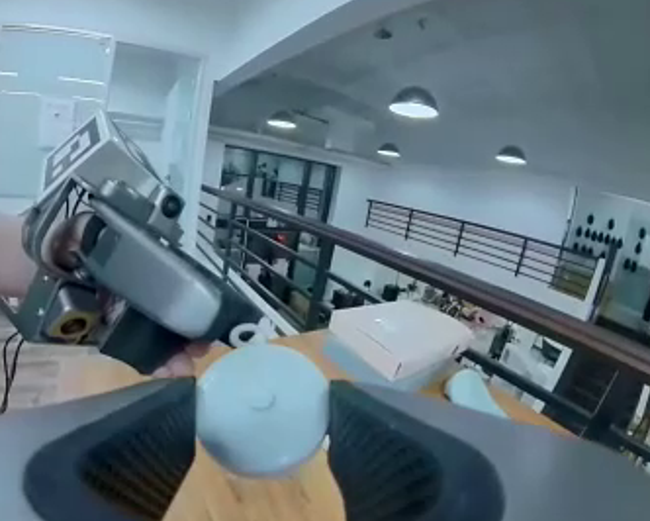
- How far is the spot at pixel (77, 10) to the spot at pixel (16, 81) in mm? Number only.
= 842
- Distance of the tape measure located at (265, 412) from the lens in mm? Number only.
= 97
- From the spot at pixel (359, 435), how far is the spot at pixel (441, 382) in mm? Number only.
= 792
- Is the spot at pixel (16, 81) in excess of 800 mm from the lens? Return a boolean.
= true
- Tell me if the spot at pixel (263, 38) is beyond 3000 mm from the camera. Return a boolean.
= false
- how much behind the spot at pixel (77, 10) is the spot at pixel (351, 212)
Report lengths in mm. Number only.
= 5969
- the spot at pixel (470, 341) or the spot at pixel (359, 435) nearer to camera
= spot at pixel (359, 435)
